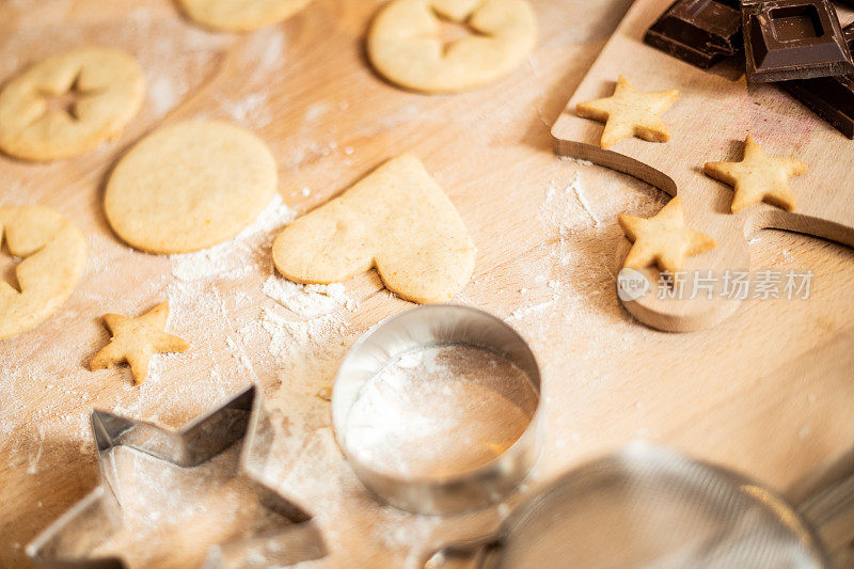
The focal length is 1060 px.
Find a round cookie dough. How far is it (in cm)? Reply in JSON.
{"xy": [189, 187], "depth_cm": 37.1}
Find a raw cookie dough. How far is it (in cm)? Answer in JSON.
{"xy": [382, 236], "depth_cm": 34.6}
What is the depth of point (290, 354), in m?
0.33
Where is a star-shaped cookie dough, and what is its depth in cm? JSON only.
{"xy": [630, 113], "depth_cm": 35.4}
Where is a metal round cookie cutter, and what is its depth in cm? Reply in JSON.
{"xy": [422, 338], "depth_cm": 32.3}
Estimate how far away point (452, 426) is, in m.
0.31
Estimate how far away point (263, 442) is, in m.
0.31
